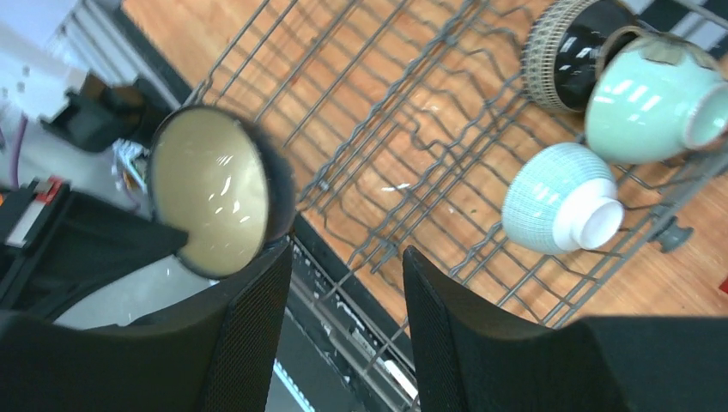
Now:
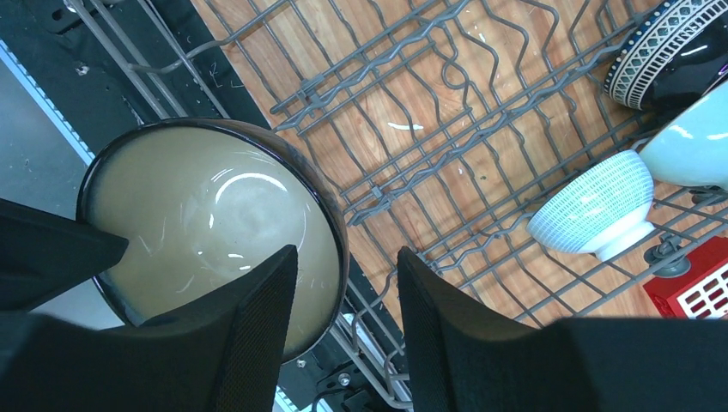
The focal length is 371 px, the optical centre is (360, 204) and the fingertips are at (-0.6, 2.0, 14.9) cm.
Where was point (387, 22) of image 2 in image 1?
[363, 121]
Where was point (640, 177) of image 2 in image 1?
[572, 159]
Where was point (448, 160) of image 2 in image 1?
[435, 203]
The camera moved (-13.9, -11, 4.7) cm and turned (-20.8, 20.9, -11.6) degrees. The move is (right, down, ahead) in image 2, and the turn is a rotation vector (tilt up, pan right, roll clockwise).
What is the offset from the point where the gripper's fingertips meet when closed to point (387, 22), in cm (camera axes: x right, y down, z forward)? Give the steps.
Same point in image 1: (363, 121)
Lens distortion: small
With the camera's turn undone = (363, 121) rotated by (20.8, -20.9, 11.6) degrees = (247, -65)
Disparity in x = 247 - 387 = -140 px
Pixels from centre = 247 - 360 = -113 px
Depth = (focal length × move right - pixels from centre × move ahead) / disparity = (371 × (-13.9) - (-113) × 4.7) / (-140) = (-5156.9 - (-531.1)) / (-140) = -4625.8 / (-140) = 33.0 cm
Right of the camera = (x - centre x) × depth / focal length = (387 - 360) × 33.0 / 371 = 2.4 cm
Down from the camera = (y - centre y) × depth / focal length = (22 - 204) × 33.0 / 371 = -16.2 cm
From the fingertips = (right, down, depth) - fingertips = (2.4, -16.2, 33.0) - (-0.6, 2.0, 14.9) = (3.0, -18.2, 18.1) cm
Would the fingertips close on that exact spot? no
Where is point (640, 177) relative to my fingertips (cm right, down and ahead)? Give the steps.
Same point in image 1: (572, 159)
Lens distortion: small
With the camera's turn undone = (572, 159) rotated by (20.8, -20.9, 11.6) degrees = (446, 56)
Disparity in x = 446 - 640 = -194 px
Pixels from centre = 446 - 360 = 86 px
Depth = (focal length × move right - pixels from centre × move ahead) / disparity = (371 × (-13.9) - 86 × 4.7) / (-194) = (-5156.9 - 404.2) / (-194) = -5561.1 / (-194) = 28.7 cm
Right of the camera ≈ 22.0 cm
Down from the camera ≈ -2.1 cm
From the fingertips = (right, down, depth) - fingertips = (22.0, -2.1, 28.7) - (-0.6, 2.0, 14.9) = (22.6, -4.1, 13.8) cm
Would the fingertips close on that exact spot? no
